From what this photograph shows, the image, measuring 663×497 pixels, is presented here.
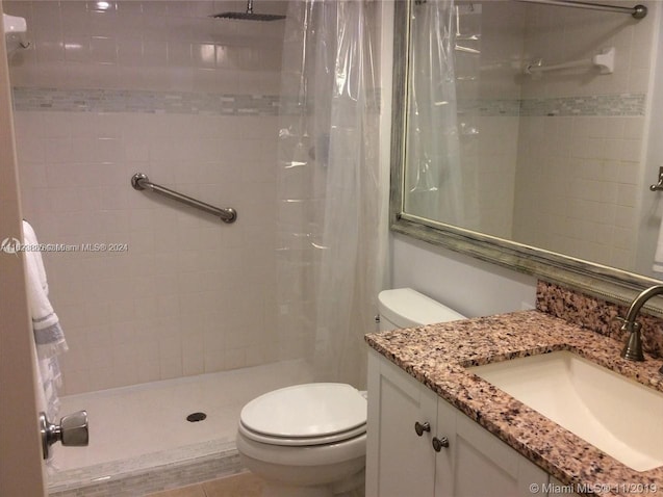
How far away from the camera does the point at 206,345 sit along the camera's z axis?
2.97 metres

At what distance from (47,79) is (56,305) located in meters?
0.98

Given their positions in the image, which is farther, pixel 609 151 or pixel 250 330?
pixel 250 330

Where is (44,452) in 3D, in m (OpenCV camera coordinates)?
(-0.39, 0.28, 0.81)

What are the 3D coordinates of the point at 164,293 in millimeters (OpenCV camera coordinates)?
(-799, 217, 2837)

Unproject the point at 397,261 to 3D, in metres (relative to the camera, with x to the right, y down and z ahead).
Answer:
(0.26, 0.05, 2.31)

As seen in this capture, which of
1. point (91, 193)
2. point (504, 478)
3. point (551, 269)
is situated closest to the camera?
point (504, 478)

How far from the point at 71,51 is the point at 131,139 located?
16.8 inches

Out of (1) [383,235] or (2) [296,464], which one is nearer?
(2) [296,464]

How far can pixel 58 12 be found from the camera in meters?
2.43

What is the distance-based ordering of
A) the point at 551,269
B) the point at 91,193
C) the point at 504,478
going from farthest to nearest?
the point at 91,193 → the point at 551,269 → the point at 504,478

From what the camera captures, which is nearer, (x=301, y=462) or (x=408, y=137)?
(x=301, y=462)

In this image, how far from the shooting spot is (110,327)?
9.07ft

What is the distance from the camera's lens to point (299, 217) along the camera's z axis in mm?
2190

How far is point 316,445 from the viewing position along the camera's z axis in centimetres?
175

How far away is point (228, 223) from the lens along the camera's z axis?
2879 millimetres

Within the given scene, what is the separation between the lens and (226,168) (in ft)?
9.27

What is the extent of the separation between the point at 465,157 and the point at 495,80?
283 mm

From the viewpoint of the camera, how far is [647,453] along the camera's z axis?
115 centimetres

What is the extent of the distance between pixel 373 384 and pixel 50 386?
897mm

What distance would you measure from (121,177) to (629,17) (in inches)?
81.5

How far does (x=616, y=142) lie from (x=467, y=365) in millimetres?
794

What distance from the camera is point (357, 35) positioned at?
2.09 meters
